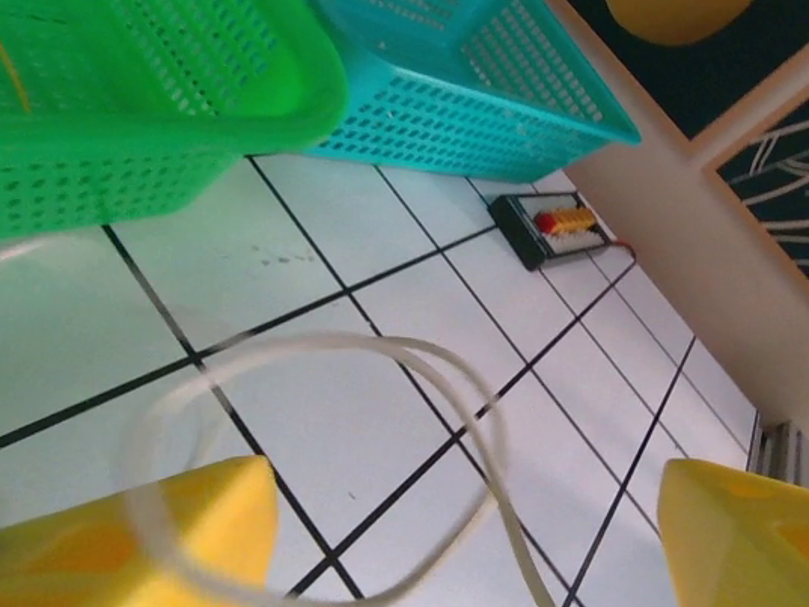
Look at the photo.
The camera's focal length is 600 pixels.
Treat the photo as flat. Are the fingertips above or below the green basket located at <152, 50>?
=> Below.
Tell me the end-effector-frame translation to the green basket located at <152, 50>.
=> 16.1 centimeters left / 3.9 centimeters up / 25.7 centimeters forward.
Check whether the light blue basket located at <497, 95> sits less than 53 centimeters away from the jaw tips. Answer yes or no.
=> Yes.
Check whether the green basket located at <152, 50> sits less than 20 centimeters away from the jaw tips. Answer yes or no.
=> No.
